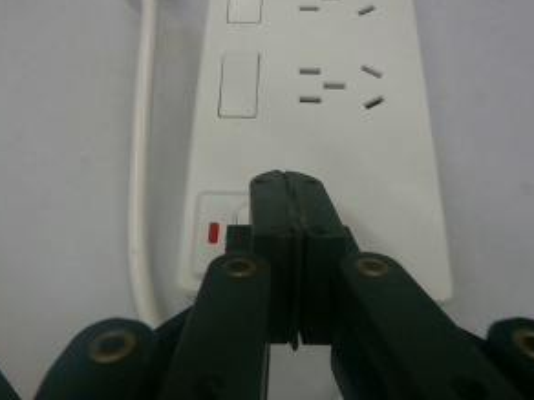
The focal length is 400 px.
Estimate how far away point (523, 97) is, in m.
0.17
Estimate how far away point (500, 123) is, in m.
0.17
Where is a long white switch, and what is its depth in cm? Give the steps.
Pixel: (238, 61)
Edges: (222, 84), (257, 85)
Span in the image = sqrt((257 - 222)^2 + (85 - 84)^2) = 35 px
True span ≈ 1.3 cm
Distance = focal length * true span / span in the image = 400 * 1.3 / 35 = 14.9 cm
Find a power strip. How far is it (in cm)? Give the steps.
Pixel: (311, 108)
Edges: (194, 123), (430, 131)
Span in the image = sqrt((430 - 194)^2 + (131 - 123)^2) = 236 px
True span ≈ 8.4 cm
Distance = focal length * true span / span in the image = 400 * 8.4 / 236 = 14.2 cm
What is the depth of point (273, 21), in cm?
16.0
